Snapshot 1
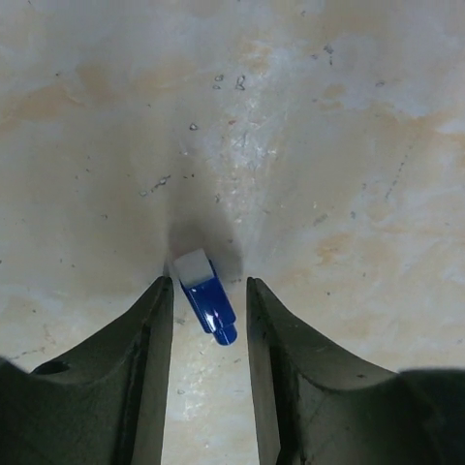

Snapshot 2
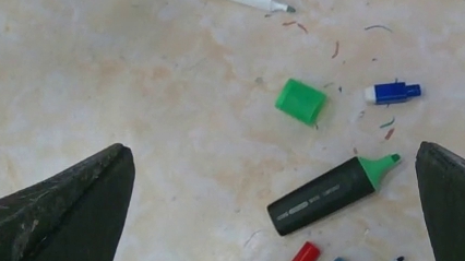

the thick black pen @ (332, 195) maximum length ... 3.9 inches.
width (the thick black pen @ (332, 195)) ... 1.0 inches.
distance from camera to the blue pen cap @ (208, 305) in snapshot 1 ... 5.9 inches.
